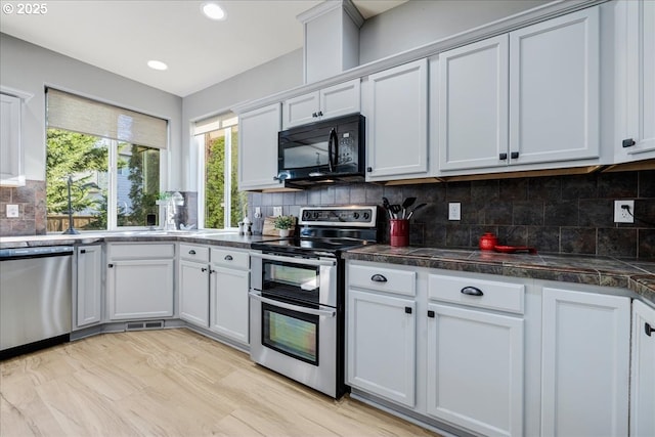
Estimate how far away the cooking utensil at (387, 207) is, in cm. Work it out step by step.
Opposite edges: (382, 197), (391, 216)
Physical span ≈ 15.6 cm
Span in pixels = √((391 - 382)² + (216 - 197)²) = 21 px
Focal length ≈ 300 px
Depth = focal length × physical span / span in pixels = 300 × 15.6 / 21 = 222.9 cm
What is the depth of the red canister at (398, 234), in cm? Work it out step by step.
Opposite edges: (399, 219), (399, 247)
Physical span ≈ 19.6 cm
Span in pixels = 247 - 219 = 28 px
Depth = focal length × physical span / span in pixels = 300 × 19.6 / 28 = 210.0 cm
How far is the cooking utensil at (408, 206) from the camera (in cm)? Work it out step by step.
Opposite edges: (410, 197), (405, 218)
Physical span ≈ 15.5 cm
Span in pixels = √((410 - 405)² + (218 - 197)²) = 22 px
Depth = focal length × physical span / span in pixels = 300 × 15.5 / 22 = 211.4 cm
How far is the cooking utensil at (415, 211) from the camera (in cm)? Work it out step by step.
Opposite edges: (407, 219), (426, 203)
Physical span ≈ 18.3 cm
Span in pixels = √((426 - 407)² + (219 - 203)²) = 25 px
Depth = focal length × physical span / span in pixels = 300 × 18.3 / 25 = 219.6 cm
